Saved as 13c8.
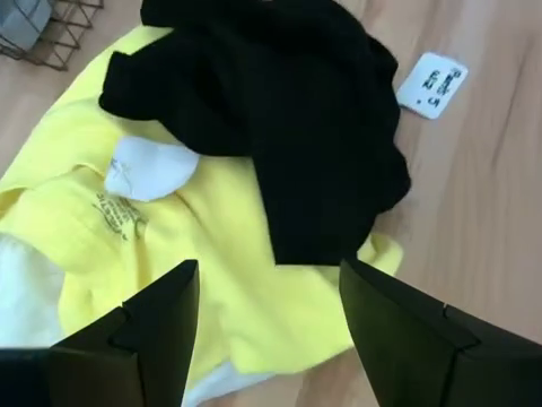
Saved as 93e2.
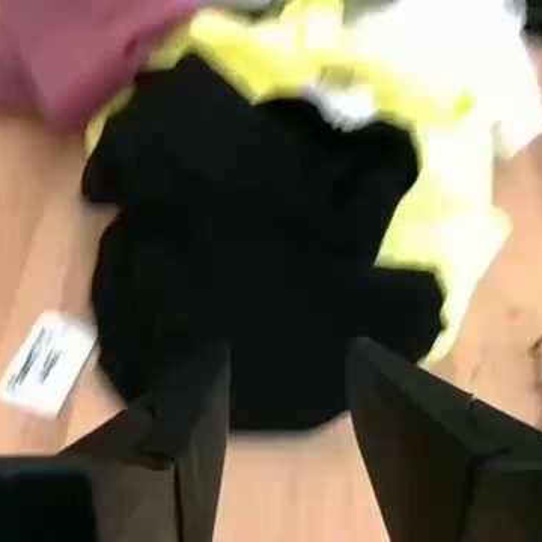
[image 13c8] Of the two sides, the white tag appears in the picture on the right.
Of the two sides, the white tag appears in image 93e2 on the left.
